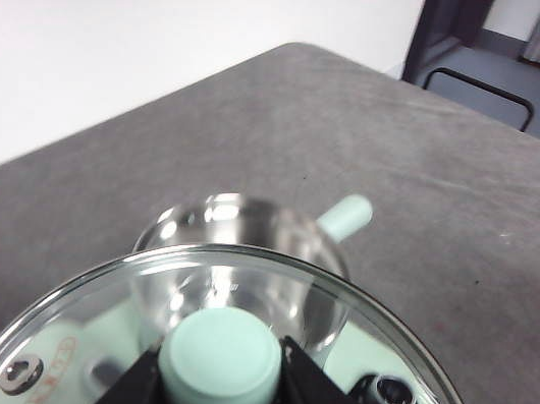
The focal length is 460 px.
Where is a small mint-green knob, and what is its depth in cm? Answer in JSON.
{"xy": [219, 358], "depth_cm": 10.7}
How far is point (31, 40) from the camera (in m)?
0.55
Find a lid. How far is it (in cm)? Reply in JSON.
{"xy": [67, 348], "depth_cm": 17.8}
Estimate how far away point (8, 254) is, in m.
0.50
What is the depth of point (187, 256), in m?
0.20
